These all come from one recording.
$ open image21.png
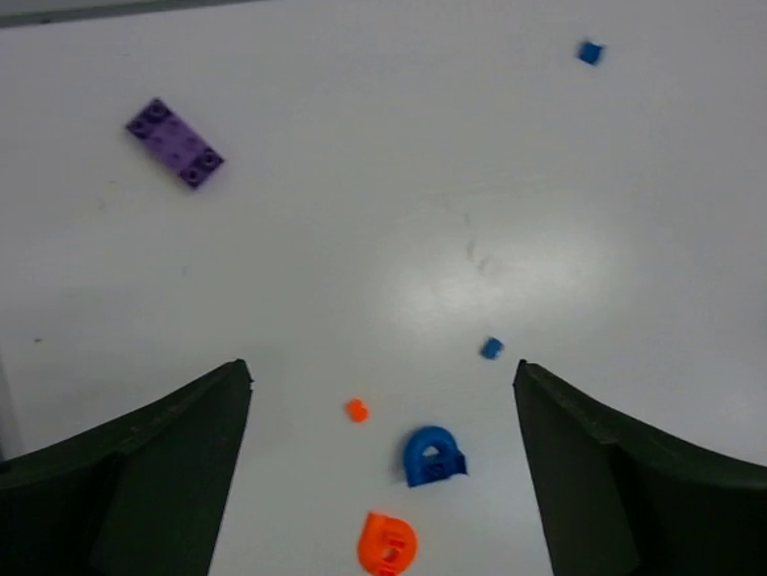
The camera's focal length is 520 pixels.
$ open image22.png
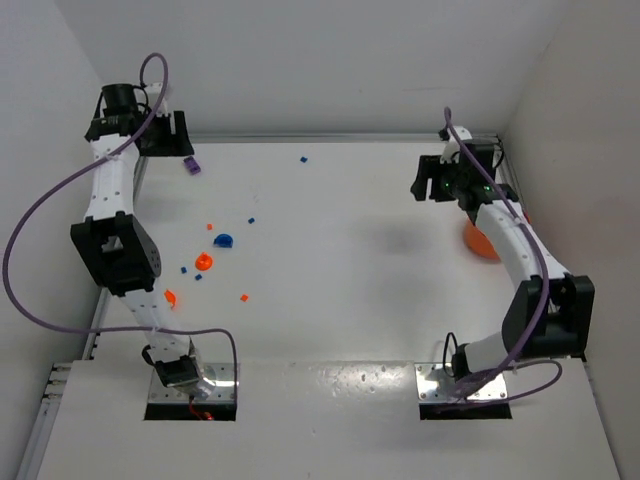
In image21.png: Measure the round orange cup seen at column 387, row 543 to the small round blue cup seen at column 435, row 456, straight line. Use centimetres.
approximately 7.5 centimeters
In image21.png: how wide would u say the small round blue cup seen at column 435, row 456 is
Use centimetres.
approximately 4.4 centimeters
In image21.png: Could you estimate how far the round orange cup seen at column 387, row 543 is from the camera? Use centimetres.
approximately 39.5 centimeters
